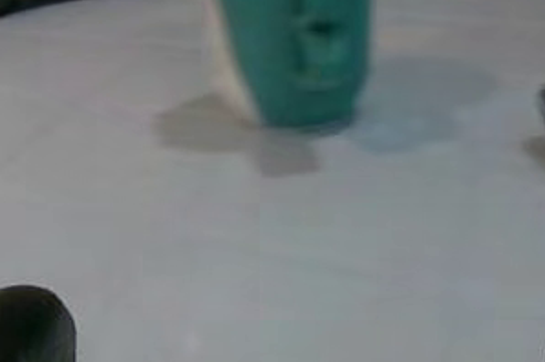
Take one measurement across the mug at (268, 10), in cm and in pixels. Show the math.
Real size ≈ 7.1 cm
Edge pixels: (208, 9), (371, 13)
Size in pixels = √((371 - 208)² + (13 - 9)²) = 163 px
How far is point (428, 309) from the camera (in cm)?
23.3
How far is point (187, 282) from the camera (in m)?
0.252
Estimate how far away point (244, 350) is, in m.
0.221
